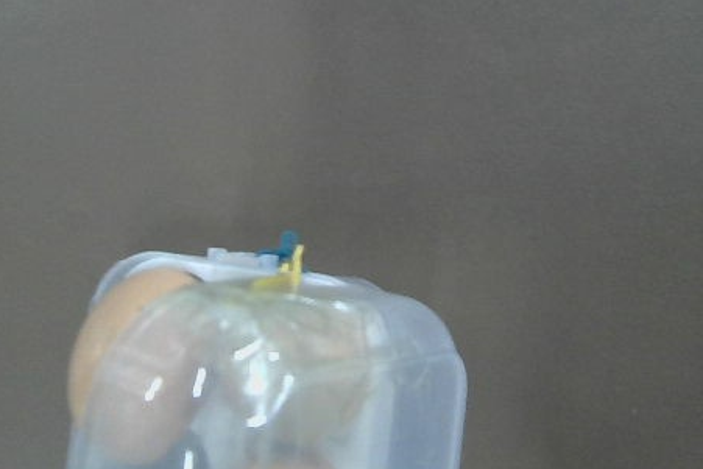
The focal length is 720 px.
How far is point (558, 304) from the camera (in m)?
0.236
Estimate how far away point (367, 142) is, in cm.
26.2
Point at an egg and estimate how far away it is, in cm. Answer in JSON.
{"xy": [128, 296], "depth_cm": 23.4}
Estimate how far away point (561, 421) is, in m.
0.231
